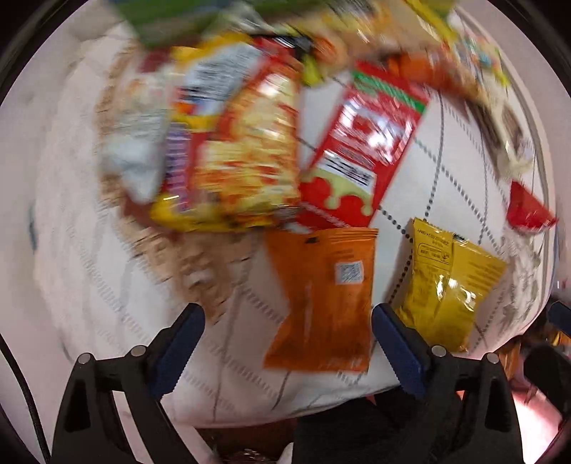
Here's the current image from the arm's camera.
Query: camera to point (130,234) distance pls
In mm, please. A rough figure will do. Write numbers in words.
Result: one hundred forty-seven millimetres
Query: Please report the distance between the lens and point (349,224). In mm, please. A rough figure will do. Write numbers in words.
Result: one hundred thirty millimetres
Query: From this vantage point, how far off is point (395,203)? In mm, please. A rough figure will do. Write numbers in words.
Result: one hundred twenty-seven millimetres
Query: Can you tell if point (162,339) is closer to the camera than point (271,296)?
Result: yep
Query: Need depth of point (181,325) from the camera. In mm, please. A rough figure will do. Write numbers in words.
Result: eighty-five millimetres
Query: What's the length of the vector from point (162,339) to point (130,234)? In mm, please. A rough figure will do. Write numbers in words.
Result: one hundred seventeen millimetres
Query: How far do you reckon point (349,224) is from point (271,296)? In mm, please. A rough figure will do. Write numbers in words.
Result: sixty-eight millimetres
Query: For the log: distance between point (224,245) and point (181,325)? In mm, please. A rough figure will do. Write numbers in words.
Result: sixty-seven millimetres
